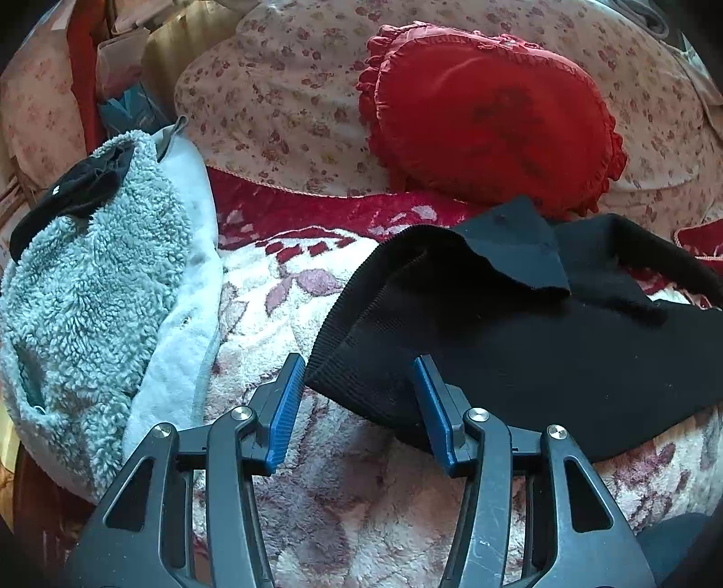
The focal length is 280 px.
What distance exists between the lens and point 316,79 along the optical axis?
0.430 m

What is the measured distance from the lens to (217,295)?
0.239 metres

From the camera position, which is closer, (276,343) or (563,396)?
(563,396)

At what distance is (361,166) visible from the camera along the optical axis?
1.459ft

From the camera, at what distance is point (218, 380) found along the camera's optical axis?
18.1 cm

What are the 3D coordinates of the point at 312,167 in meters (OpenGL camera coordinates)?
(-0.084, 0.235, -0.463)

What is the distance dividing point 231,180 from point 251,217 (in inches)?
3.47

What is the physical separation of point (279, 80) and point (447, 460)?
2.121ft

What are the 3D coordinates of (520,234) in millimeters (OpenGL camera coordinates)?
(141, 54, -207)

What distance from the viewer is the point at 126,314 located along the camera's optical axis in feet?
0.622

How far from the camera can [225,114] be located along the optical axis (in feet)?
1.574

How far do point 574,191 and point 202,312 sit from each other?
0.491 meters

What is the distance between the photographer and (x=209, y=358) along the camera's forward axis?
18.8cm

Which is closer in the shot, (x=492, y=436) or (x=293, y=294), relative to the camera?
(x=492, y=436)

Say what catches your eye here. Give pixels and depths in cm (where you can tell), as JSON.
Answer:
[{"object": "grey fleece garment", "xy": [91, 294]}, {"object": "small black cloth", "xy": [72, 195]}, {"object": "red ruffled heart-shaped pillow", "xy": [488, 118], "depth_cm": 27.3}]

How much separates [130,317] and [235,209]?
0.225 m

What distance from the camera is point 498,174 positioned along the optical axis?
311mm

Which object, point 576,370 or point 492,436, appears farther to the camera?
point 576,370
